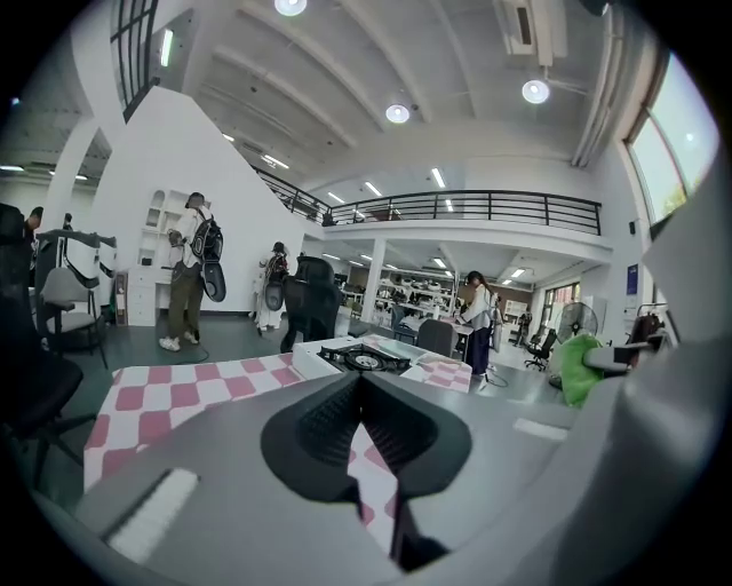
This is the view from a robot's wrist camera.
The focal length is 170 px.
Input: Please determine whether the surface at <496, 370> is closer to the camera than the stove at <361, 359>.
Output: no
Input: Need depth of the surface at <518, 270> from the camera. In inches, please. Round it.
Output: Its depth is about 159 in.
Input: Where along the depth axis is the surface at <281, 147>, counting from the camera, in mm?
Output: Close to 5393 mm.
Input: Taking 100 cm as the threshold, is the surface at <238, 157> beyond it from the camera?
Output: yes
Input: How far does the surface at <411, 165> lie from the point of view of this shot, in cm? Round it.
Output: Maybe 454 cm.
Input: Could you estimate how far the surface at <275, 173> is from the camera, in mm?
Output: Somewhere near 6410 mm.
